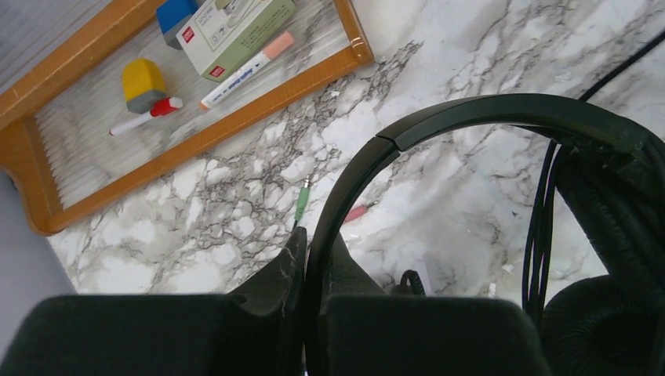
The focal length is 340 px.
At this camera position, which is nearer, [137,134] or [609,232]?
[609,232]

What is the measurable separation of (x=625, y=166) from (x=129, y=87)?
43.3cm

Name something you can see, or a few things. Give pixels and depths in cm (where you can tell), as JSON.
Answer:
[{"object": "box", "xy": [239, 31], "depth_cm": 30.4}, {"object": "red plug", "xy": [354, 213]}, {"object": "green plug", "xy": [302, 202], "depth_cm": 34.5}, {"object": "all-black headphones", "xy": [470, 113], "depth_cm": 9.3}]

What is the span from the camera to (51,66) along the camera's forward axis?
23.9 centimetres

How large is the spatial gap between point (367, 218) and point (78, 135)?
421mm

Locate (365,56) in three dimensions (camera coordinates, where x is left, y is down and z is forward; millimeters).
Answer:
(-26, -118, 296)

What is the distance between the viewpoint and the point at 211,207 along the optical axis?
0.39 meters

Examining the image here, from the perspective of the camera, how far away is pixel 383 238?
1.060 ft

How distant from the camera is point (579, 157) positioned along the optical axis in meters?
0.12

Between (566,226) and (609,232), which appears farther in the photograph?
(566,226)

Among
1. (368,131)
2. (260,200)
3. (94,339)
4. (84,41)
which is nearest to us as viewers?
(94,339)

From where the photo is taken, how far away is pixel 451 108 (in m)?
0.09

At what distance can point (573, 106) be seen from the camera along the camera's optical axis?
0.320 ft

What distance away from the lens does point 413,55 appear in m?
0.31

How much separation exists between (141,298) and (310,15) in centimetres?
35.5

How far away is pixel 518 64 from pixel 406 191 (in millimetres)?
140

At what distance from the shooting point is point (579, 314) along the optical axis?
0.480 feet

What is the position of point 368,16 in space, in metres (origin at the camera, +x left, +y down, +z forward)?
(-0.031, -0.166, 0.318)
